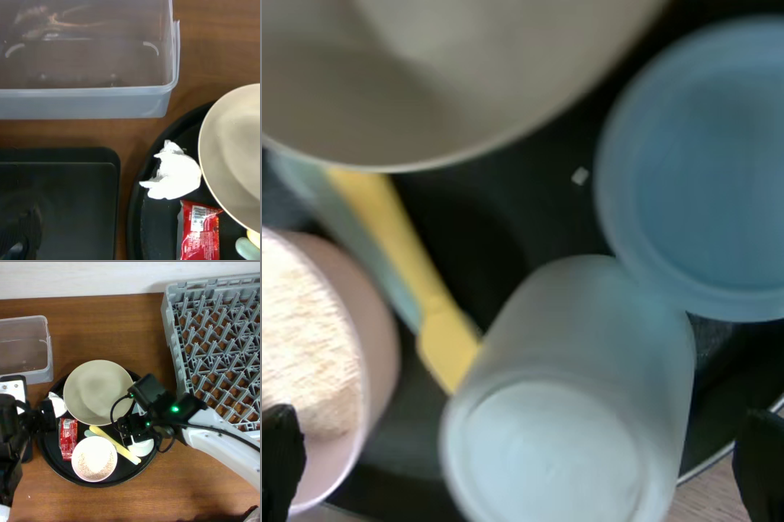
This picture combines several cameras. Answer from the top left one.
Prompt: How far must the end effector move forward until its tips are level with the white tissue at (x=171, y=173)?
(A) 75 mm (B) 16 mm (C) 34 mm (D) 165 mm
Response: D

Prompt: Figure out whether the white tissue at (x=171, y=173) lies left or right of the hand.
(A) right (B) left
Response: A

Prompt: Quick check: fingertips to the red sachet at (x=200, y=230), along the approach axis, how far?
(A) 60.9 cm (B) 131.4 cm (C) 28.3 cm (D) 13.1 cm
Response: D

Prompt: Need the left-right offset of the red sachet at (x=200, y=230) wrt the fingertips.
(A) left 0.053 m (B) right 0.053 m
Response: B

